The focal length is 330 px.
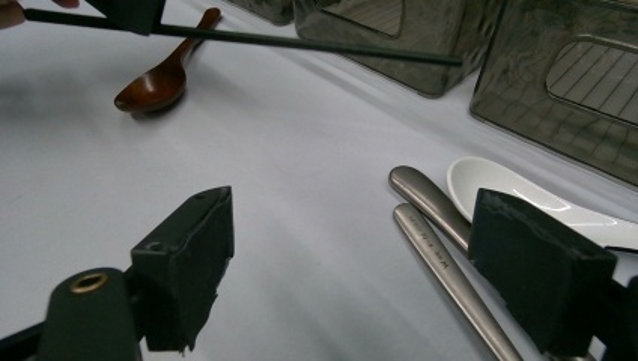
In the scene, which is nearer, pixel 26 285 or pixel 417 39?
pixel 26 285

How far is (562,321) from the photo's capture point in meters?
0.060

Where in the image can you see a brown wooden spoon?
(161, 80)

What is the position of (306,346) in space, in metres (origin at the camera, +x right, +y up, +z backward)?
(-0.005, -0.063, -0.123)

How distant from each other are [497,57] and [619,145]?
71 mm

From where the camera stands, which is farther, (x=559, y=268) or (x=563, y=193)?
(x=563, y=193)

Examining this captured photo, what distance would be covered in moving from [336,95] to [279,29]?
12.2 cm

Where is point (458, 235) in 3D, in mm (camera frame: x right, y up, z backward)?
(62, -24, -145)

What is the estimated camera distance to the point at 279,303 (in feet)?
0.441

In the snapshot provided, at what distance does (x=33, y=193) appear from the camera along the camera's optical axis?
18.5 centimetres

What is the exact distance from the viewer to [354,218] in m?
0.160

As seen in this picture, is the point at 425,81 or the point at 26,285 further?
the point at 425,81

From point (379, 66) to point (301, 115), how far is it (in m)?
0.071

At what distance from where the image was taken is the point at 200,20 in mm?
313

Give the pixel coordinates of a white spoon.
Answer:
[504,187]

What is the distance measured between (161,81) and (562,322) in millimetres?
250

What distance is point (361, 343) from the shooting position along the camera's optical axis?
122 millimetres

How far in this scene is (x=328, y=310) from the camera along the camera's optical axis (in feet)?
0.430

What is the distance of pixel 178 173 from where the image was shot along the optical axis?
18.8 centimetres
